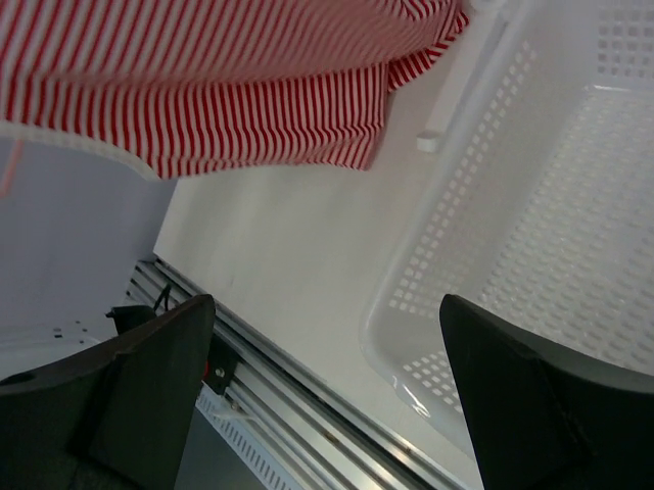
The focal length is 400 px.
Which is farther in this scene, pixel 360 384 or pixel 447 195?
pixel 360 384

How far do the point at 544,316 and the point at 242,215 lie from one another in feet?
1.540

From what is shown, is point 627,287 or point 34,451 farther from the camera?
point 627,287

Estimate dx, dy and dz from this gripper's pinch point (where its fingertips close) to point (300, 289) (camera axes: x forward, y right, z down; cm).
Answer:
(39.9, -3.9, 3.5)

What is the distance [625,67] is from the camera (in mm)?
325

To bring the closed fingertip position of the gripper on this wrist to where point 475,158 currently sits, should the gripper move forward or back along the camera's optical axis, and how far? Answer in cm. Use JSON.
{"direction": "forward", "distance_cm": 19.0}

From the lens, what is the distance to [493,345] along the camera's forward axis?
3.99 inches

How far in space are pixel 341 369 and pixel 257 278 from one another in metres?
0.205

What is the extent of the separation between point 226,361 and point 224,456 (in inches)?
5.31

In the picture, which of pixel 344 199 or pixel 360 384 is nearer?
pixel 360 384

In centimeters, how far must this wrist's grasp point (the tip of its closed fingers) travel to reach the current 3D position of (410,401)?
19.6

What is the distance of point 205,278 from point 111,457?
0.638m

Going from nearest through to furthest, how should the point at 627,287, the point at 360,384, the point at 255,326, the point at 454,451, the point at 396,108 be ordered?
the point at 627,287, the point at 454,451, the point at 360,384, the point at 396,108, the point at 255,326

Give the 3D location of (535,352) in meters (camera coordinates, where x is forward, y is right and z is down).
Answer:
(0.088, 0.045, 0.023)

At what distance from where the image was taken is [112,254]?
0.825 m

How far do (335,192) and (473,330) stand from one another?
17.25 inches

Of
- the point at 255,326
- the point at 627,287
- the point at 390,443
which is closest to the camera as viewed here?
the point at 627,287

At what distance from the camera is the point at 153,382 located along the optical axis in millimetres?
98

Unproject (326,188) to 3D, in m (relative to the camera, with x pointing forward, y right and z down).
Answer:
(0.552, -0.006, -0.084)

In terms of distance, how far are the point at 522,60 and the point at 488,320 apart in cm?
29.5

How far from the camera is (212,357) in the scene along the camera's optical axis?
0.627m

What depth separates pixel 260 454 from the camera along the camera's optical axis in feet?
1.752

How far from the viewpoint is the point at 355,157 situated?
0.487 meters

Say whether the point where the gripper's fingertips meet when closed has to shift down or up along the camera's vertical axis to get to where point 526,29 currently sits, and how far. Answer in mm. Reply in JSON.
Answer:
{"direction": "up", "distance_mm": 194}

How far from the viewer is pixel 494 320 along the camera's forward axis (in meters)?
0.113

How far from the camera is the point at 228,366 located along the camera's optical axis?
1.969 ft

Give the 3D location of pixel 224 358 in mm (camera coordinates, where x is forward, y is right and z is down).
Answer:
(609, -163, 167)
